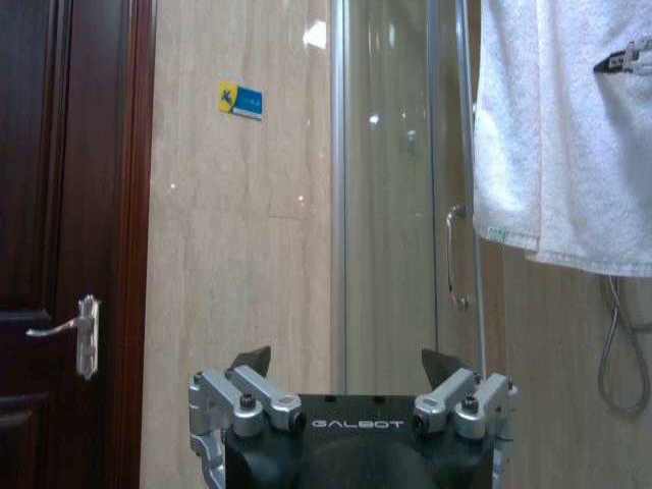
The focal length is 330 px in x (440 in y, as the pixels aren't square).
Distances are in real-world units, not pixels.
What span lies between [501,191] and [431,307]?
241mm

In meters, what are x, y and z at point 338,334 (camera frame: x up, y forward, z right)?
(-0.194, 0.972, 0.022)

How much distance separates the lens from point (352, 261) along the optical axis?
100.3 centimetres

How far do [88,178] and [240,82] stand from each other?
1.403 feet

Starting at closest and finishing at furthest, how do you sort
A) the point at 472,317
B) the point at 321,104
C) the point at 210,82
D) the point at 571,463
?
the point at 472,317, the point at 210,82, the point at 321,104, the point at 571,463

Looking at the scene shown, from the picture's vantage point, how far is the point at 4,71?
0.76m

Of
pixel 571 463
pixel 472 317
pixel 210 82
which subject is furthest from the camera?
pixel 571 463

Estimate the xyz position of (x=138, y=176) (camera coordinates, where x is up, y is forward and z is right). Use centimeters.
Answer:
(12.2, 77.3, -45.3)

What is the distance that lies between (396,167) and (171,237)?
57.8cm

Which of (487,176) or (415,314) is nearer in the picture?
(487,176)

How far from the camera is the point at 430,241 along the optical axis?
71.5 cm

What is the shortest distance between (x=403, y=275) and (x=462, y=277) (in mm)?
168

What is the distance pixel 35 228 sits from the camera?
0.76m

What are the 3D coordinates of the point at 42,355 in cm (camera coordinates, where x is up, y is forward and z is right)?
(-18.7, 75.1, -66.0)

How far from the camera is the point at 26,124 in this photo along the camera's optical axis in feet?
2.52

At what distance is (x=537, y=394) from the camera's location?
128.1cm

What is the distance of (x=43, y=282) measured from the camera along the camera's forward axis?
0.76m

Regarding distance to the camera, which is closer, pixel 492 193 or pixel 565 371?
pixel 492 193

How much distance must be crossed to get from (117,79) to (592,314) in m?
1.57

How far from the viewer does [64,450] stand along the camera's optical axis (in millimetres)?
758

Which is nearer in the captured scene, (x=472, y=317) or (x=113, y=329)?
(x=472, y=317)

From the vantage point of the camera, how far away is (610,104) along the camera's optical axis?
47.9cm

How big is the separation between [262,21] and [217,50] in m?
0.16
